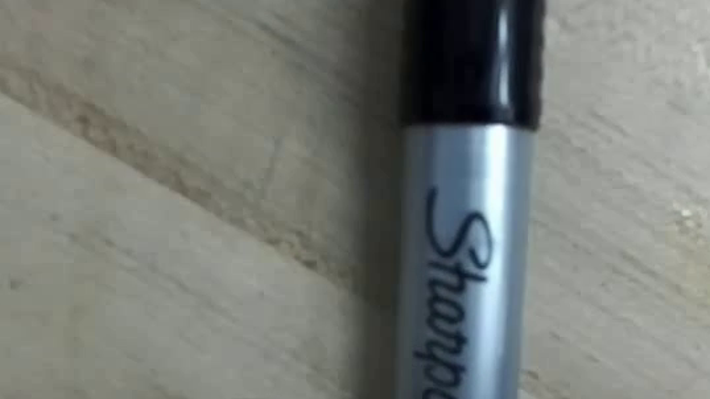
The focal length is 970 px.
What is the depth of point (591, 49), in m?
0.17
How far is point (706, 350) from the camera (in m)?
0.18
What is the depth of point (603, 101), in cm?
16.9
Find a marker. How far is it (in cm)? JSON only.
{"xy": [438, 328], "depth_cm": 15.1}
